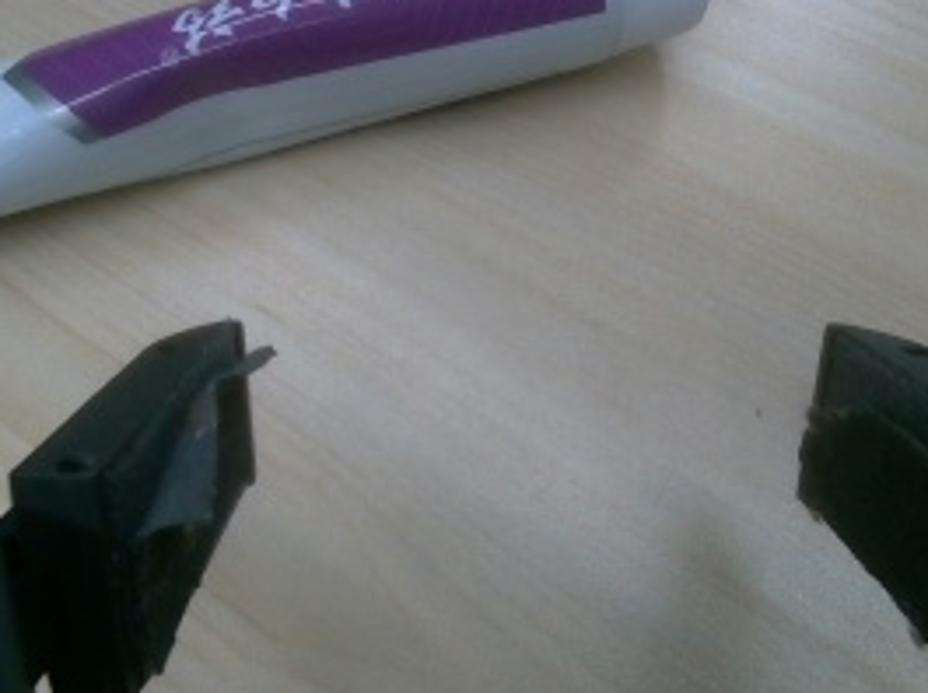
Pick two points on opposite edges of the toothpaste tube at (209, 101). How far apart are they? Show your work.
Real size ≈ 2.8 cm
Edge pixels: (186, 9), (224, 158)
Size in pixels = √((224 − 186)² + (158 − 9)²) = 154 px
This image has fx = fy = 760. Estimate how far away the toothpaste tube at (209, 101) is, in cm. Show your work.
Distance from the camera = focal length × real size ÷ size in pixels = 760 × 2.8 ÷ 154 = 13.8 cm
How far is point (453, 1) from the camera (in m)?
0.140
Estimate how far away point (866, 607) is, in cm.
12.0
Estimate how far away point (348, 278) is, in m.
0.150
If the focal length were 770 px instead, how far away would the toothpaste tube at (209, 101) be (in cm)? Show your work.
Distance from the camera = focal length × real size ÷ size in pixels = 770 × 2.8 ÷ 154 = 14.0 cm
